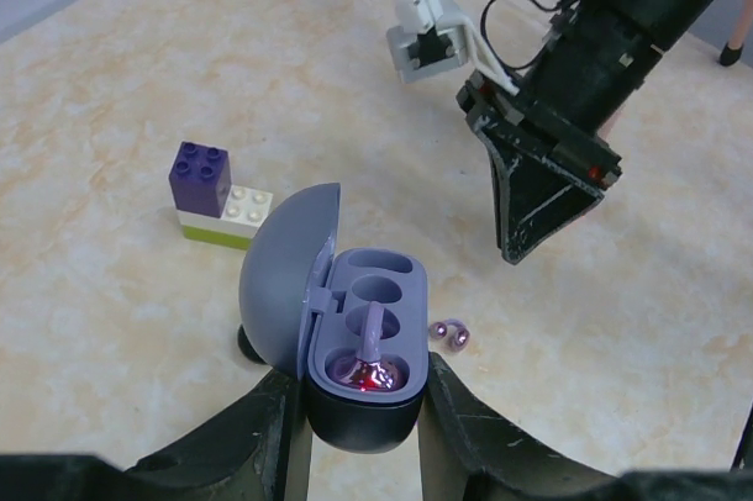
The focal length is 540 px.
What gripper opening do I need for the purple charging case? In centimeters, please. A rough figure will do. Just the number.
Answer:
6
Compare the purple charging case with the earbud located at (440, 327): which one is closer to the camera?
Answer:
purple charging case
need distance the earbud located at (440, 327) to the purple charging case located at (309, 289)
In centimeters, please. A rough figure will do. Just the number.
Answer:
30
